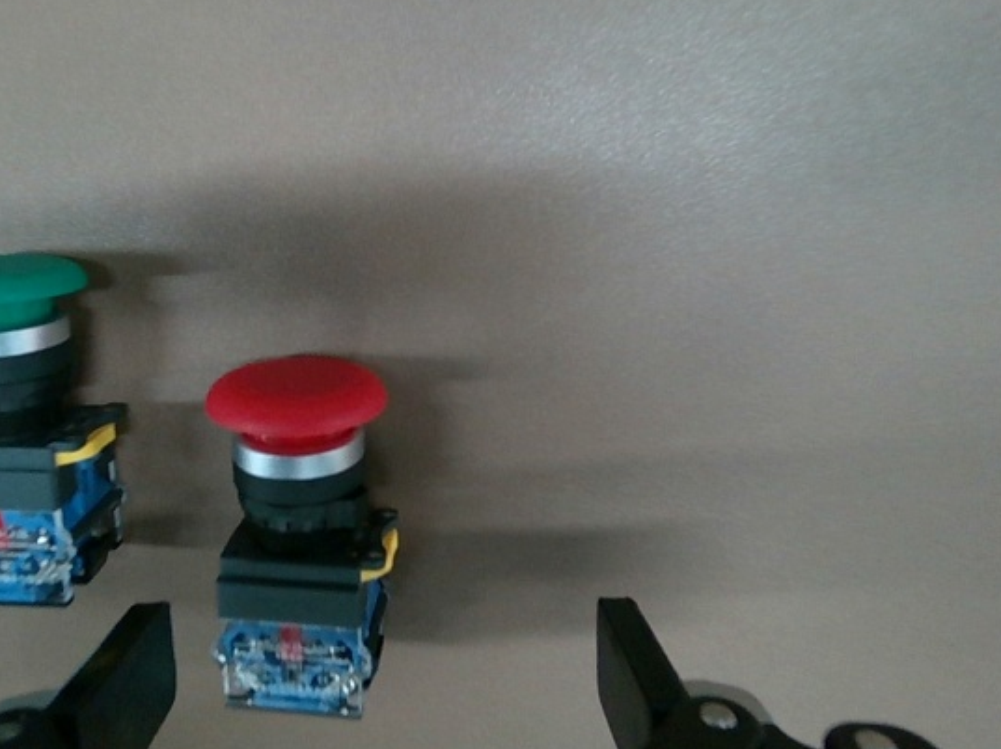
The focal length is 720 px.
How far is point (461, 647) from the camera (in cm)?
19.0
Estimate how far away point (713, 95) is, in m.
0.15
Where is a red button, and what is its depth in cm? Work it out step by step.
Position in the image: (302, 403)
Opposite edges: (205, 405), (384, 405)
Span in the image = 384 - 205 = 179 px
Actual span ≈ 3.8 cm
Distance = focal length · actual span / span in the image = 720 · 3.8 / 179 = 15.3 cm
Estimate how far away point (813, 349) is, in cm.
16.4
